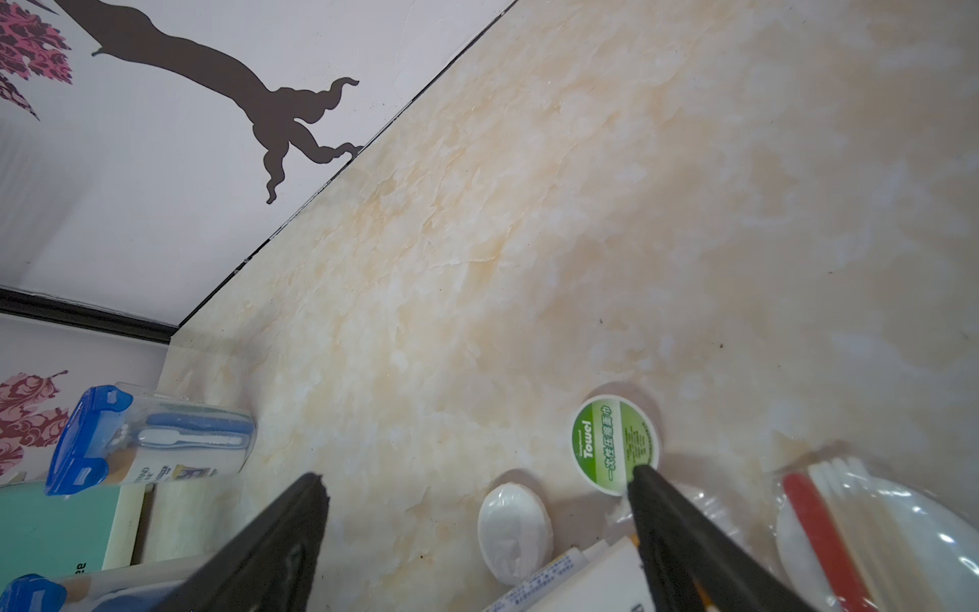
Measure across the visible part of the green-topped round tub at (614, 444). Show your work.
Actual size ~ 4.7 cm
Opposite edges: (580, 470), (643, 412)
Size in pixels = sqrt((643 - 580)**2 + (470 - 412)**2) = 86 px
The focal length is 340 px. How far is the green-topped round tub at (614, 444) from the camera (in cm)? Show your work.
Distance from the camera = focal length * actual size / size in pixels = 340 * 4.7 / 86 = 18.6 cm
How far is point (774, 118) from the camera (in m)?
0.201
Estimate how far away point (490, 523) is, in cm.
21.2
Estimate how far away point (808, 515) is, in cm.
14.2
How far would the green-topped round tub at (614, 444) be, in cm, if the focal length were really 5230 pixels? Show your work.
Distance from the camera = focal length * actual size / size in pixels = 5230 * 4.7 / 86 = 285.8 cm
